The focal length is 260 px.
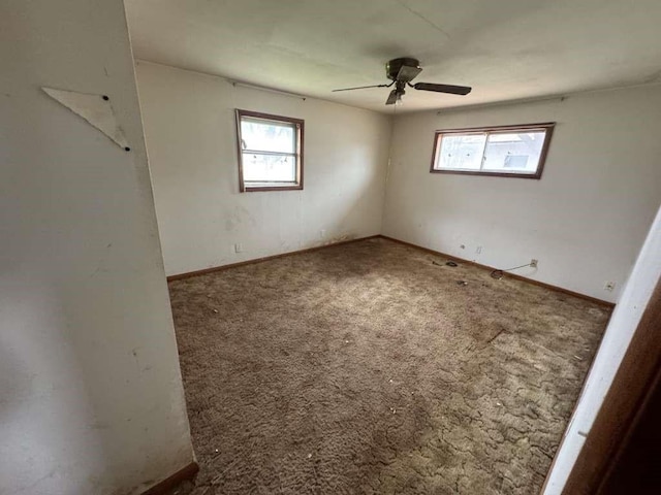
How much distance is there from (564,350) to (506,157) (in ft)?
8.28

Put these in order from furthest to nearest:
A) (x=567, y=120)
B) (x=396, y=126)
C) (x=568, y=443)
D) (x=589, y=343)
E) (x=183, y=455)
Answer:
(x=396, y=126), (x=567, y=120), (x=589, y=343), (x=183, y=455), (x=568, y=443)

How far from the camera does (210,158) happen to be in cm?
311

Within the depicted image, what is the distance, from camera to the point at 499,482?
1.25 m

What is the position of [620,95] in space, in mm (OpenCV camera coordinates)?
(2922, -1536, 2631)

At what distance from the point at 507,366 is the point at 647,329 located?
81.1 inches

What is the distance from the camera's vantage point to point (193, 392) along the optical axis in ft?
5.41

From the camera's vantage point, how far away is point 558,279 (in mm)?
3268

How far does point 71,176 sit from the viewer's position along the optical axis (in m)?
0.73

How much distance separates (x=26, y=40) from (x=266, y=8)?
4.61 feet

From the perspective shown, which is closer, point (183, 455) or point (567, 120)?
point (183, 455)

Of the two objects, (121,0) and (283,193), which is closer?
(121,0)

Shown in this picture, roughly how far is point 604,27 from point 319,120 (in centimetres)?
302

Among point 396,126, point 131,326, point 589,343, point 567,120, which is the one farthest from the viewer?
point 396,126

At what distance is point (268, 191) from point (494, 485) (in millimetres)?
3499

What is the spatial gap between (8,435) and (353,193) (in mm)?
4454

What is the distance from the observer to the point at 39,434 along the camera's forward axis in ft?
2.73

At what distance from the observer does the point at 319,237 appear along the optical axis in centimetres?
449

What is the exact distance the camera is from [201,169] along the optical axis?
3082 millimetres

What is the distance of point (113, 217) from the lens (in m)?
0.81

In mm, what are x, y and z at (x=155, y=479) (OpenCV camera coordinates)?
(-751, 995, 1119)

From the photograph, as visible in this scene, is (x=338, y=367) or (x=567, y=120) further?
(x=567, y=120)

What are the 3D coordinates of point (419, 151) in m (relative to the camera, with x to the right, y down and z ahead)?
(1.53, -1.65, 4.46)
